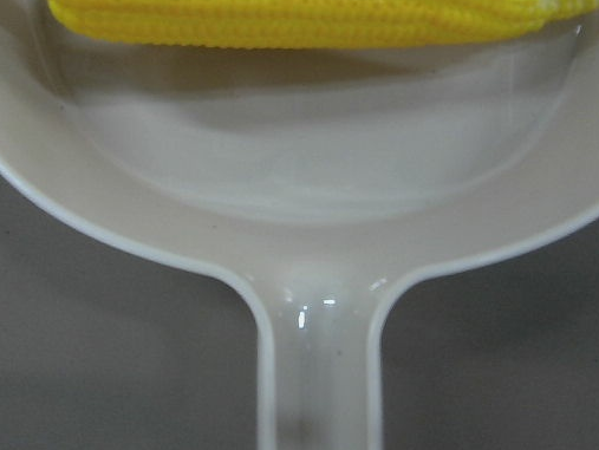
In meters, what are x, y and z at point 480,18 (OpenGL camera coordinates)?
(0.054, 0.062, -0.168)

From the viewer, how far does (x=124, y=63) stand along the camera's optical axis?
0.19 meters

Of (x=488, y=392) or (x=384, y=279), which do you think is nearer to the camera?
(x=384, y=279)

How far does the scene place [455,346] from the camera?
206 millimetres

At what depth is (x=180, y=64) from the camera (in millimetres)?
191

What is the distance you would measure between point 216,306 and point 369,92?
0.10 metres

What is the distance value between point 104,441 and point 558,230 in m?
0.18

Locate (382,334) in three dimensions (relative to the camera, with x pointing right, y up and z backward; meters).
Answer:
(0.031, -0.041, -0.206)

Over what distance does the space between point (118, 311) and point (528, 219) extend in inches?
5.68

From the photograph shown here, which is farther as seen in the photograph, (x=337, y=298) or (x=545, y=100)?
(x=545, y=100)

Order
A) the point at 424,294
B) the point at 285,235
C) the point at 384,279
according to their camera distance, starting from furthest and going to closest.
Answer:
the point at 424,294, the point at 285,235, the point at 384,279

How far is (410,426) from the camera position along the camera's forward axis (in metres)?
0.21

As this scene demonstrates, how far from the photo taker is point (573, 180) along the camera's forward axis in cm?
16.1

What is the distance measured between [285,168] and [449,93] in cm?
6.3

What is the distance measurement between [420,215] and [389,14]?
65 millimetres

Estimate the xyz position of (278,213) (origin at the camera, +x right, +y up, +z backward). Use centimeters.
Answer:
(-0.7, 0.4, -18.8)

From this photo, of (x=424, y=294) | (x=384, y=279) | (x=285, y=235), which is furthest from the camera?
(x=424, y=294)

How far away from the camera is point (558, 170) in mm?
170

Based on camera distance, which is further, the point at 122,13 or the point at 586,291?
the point at 586,291

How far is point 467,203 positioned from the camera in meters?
0.18

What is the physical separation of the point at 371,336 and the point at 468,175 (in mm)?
78

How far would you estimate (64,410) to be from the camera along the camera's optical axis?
0.21m

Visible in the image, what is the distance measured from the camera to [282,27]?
15.9 cm
